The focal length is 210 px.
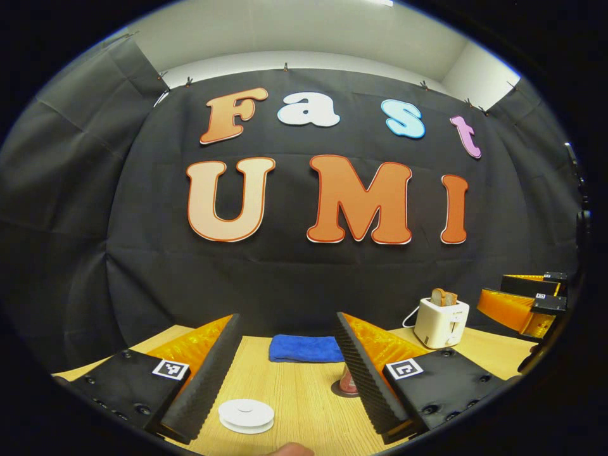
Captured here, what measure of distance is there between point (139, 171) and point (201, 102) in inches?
16.55

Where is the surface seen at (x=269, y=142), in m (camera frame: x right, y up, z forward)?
(-0.114, 0.339, 0.644)

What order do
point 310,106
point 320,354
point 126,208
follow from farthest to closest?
point 310,106, point 126,208, point 320,354

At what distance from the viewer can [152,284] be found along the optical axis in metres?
0.56

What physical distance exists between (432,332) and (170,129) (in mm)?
1230

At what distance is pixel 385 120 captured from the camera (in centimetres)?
65.3

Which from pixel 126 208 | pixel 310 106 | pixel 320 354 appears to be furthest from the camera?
pixel 310 106

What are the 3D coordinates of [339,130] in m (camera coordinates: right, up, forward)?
(0.138, 0.403, 0.653)

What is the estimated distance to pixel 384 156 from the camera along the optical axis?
2.076 feet

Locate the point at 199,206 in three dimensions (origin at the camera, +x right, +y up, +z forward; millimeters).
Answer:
(-348, 86, 612)

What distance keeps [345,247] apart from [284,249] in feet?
0.63

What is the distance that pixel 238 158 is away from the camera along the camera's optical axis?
0.64m

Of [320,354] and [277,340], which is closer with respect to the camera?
[320,354]

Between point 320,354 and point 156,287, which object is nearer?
point 320,354

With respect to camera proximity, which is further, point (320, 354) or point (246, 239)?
point (246, 239)

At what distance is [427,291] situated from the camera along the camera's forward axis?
0.59 metres

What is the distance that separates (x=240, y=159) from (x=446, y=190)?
742 mm

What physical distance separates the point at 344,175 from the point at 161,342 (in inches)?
33.33

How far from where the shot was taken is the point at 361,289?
2.016 feet

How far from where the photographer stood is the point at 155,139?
581 mm

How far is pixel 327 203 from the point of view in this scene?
617 mm

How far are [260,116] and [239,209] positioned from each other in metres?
0.42

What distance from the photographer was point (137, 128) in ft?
1.79
